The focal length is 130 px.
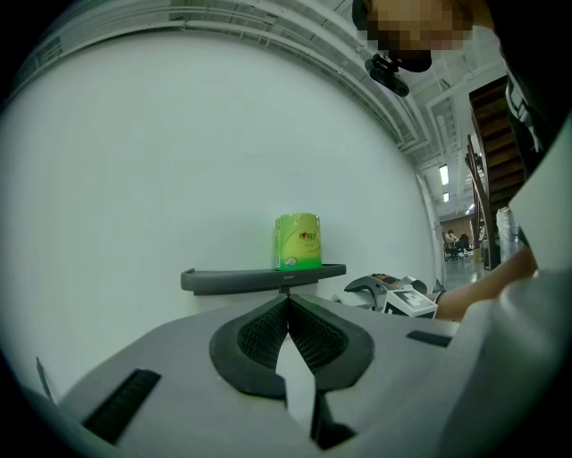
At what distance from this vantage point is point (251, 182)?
298 millimetres

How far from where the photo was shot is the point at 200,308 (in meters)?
0.200

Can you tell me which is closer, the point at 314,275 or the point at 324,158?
the point at 314,275

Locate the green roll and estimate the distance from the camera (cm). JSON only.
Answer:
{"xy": [298, 241], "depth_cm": 23.1}

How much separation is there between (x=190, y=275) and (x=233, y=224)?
14.3 centimetres

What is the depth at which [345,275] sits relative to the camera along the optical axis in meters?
0.386

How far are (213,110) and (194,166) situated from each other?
8.13 inches

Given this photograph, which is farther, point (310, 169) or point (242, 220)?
point (310, 169)

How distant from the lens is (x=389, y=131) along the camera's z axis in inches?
55.67

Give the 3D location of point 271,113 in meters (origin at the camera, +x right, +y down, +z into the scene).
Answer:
(-0.052, -0.396, 0.379)

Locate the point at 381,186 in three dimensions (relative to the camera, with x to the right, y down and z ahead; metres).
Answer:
(0.552, -0.246, 0.675)

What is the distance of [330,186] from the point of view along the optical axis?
0.431 meters

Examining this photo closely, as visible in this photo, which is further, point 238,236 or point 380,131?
point 380,131

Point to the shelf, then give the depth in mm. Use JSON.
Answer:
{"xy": [259, 279], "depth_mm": 170}

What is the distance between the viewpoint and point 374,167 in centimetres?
69.3

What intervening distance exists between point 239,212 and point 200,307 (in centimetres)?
19.9

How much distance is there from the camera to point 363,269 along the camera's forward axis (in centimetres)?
43.6

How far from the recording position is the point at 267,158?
33.3 cm

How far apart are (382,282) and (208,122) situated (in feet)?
1.797
